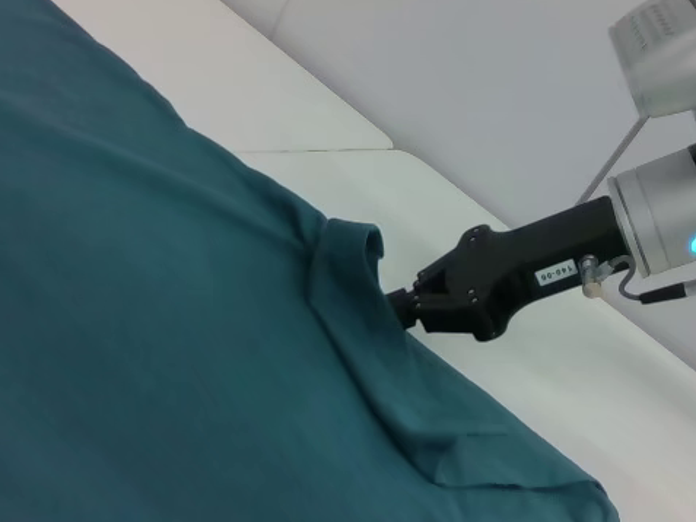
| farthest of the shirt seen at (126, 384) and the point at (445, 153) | point at (445, 153) |
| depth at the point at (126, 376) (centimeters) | 37.8 |
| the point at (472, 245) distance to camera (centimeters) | 52.9 |
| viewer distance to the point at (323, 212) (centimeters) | 65.0 |
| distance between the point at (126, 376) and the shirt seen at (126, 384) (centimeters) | 0.5 |
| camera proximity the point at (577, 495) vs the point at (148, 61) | point at (577, 495) |
